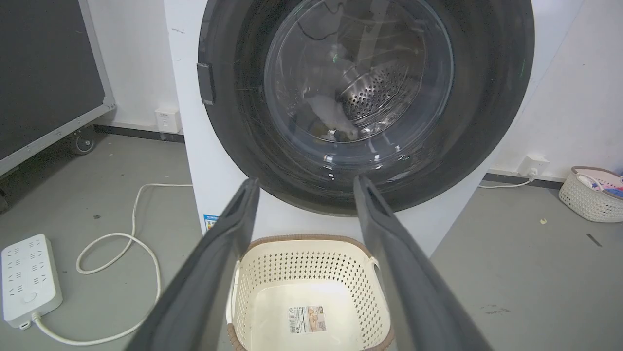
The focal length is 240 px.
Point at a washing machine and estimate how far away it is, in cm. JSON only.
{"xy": [338, 89], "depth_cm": 43.5}
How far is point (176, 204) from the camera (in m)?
0.80
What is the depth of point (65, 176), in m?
0.85
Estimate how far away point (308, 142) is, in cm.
48.6
